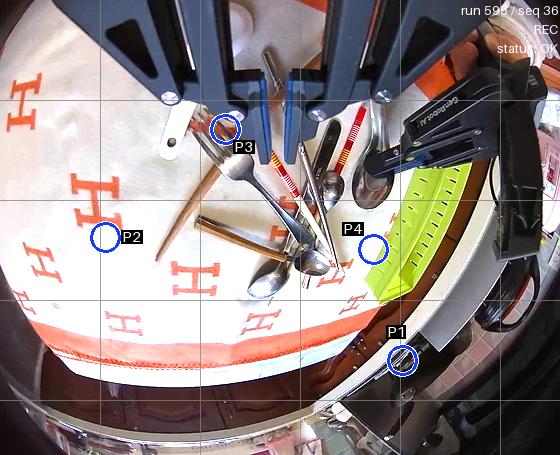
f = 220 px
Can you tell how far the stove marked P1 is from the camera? 21.5 inches.
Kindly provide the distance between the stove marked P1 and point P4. 25.1 inches.
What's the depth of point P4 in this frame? 11.0 inches.
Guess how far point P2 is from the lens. 5.2 inches.
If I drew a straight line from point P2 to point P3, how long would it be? 5.1 inches.
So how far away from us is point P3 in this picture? 5.4 inches.
